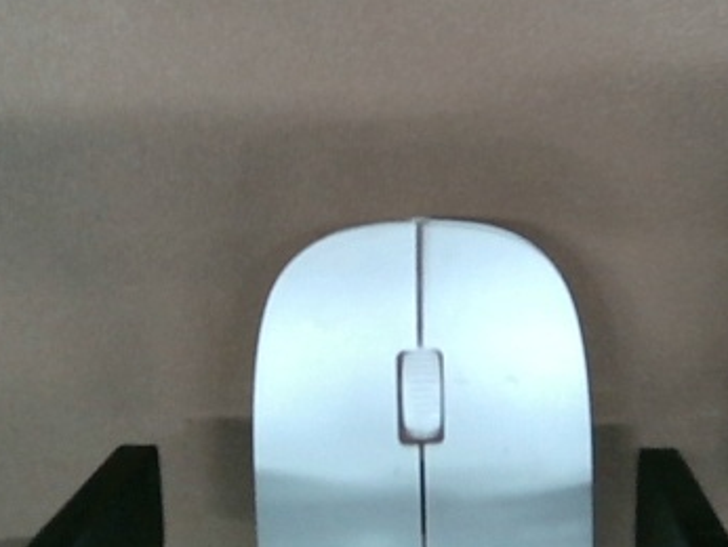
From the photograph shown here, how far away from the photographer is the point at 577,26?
13.5 centimetres

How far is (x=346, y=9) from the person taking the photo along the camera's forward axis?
0.14 meters

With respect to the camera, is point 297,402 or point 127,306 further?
point 127,306

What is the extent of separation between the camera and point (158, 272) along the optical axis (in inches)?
6.14

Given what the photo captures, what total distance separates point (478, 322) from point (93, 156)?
7.6 centimetres

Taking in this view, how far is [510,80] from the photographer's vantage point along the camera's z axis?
5.48 inches

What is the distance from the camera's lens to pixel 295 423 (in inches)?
5.36

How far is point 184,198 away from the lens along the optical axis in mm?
152

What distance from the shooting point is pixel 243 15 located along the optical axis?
0.465ft

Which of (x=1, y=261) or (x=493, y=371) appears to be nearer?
(x=493, y=371)

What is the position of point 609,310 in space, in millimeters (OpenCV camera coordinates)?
(45, 7, 148)

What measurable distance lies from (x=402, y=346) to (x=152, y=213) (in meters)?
0.06

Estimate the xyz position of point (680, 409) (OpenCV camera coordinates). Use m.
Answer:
(0.060, 0.026, 0.151)

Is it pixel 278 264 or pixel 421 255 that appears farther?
pixel 278 264

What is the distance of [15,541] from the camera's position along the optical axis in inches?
6.87

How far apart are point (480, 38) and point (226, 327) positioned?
7.1 cm

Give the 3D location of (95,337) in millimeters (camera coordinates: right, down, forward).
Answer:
(-50, 12, 161)

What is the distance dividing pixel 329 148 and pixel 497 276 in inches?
1.53

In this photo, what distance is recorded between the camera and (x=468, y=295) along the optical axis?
5.15 inches
